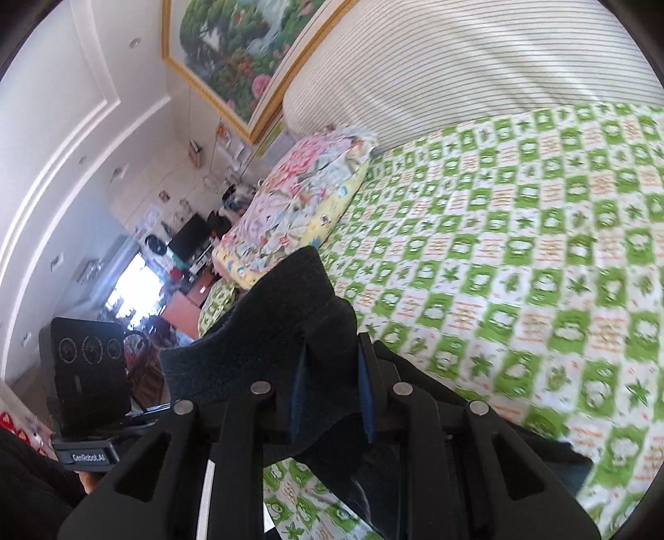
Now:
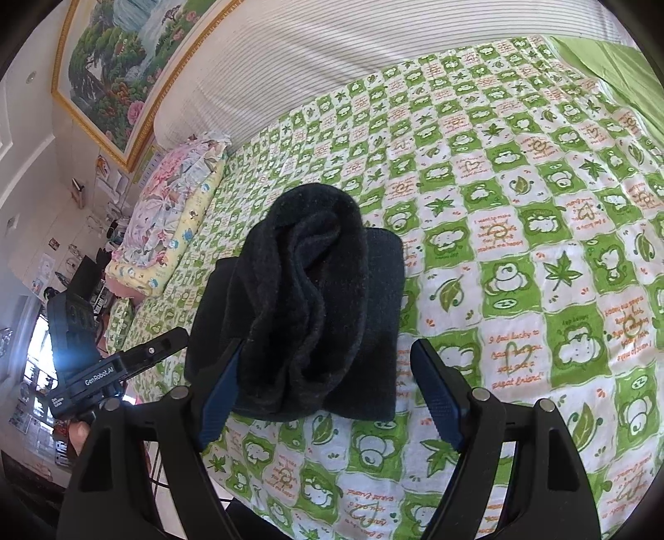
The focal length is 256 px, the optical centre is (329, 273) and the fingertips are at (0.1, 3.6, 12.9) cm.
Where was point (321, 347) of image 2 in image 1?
out of view
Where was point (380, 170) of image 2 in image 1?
[584, 278]
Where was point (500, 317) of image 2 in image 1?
out of view
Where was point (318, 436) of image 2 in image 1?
out of view
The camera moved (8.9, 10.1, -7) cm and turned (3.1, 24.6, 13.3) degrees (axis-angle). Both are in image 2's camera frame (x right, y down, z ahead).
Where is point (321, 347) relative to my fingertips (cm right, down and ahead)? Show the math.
Match in image 1: out of view, so can't triangulate
Depth ~ 13.4 cm
Right of the camera ~ -0.5 cm
Down from the camera ~ 4.0 cm
Offset = (right, down, depth) - fingertips = (-0.5, 4.0, 13.4) - (0.1, 3.6, 12.9) = (-0.6, 0.4, 0.5) cm
Between the fingers? yes
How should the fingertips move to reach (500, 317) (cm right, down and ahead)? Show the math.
Match in image 1: out of view, so can't triangulate
Depth ~ 12.2 cm
Right of the camera ~ 9.9 cm
Down from the camera ~ 2.5 cm
Offset = (right, down, depth) - fingertips = (9.9, 2.5, 12.2) - (0.1, 3.6, 12.9) = (9.8, -1.1, -0.7) cm
Between the fingers? no
